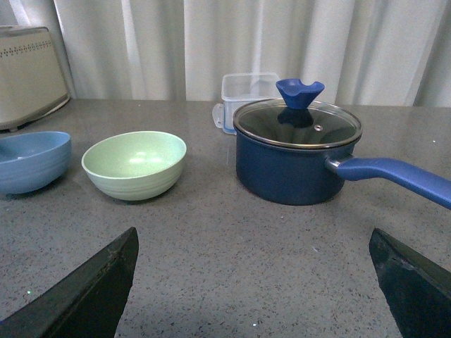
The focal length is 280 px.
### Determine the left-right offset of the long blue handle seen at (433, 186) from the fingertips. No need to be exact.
Approximately 7 in right.

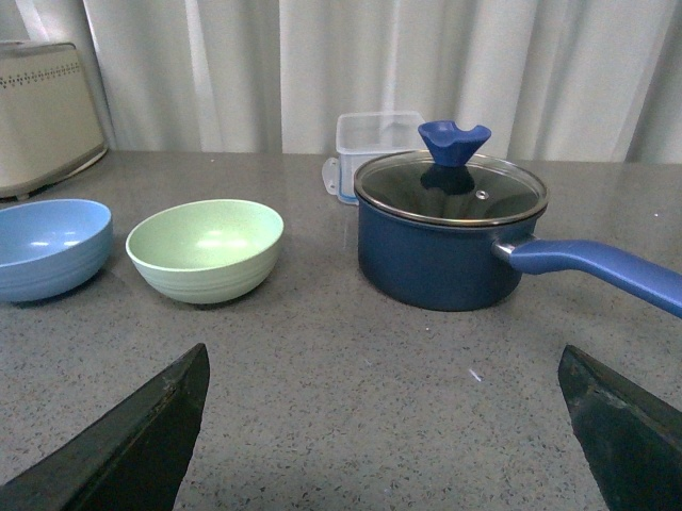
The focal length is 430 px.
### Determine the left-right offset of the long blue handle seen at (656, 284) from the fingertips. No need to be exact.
Approximately 7 in right.

